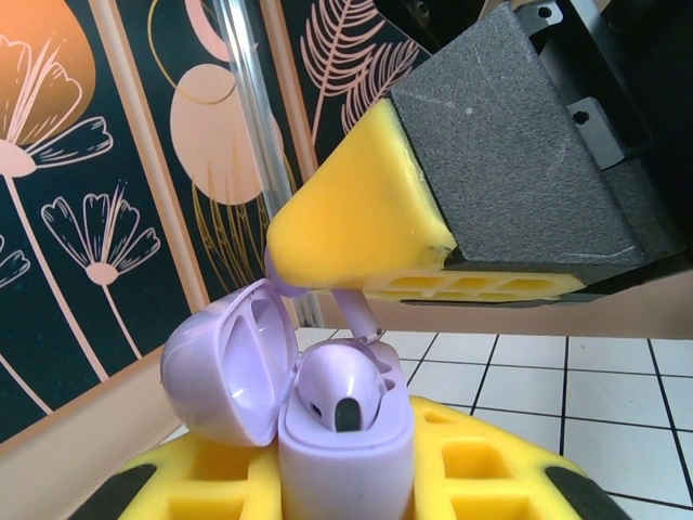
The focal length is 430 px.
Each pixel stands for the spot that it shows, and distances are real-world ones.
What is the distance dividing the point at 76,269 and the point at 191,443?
57.3cm

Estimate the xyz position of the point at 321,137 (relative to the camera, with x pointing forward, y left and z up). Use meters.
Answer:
(0.808, 0.044, 0.236)

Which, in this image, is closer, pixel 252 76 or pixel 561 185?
pixel 561 185

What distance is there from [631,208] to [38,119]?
24.87 inches

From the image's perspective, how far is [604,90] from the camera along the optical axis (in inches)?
3.64

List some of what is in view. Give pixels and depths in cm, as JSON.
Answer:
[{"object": "lilac charging case", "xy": [347, 455], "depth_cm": 5.6}]

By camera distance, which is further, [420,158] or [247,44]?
[247,44]

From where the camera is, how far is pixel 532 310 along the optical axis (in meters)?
0.721

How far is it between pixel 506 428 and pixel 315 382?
0.489 metres

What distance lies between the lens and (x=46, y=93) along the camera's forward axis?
525 mm

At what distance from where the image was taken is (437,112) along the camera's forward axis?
80 millimetres

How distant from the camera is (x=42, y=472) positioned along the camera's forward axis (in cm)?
49.9

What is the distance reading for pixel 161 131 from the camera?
26.28 inches

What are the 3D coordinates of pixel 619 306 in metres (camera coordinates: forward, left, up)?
(0.656, -0.426, -0.067)

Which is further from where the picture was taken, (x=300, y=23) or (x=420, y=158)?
(x=300, y=23)

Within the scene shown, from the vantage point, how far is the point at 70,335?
21.10 inches

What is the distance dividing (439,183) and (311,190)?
0.089 ft

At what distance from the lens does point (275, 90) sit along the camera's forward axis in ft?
2.676
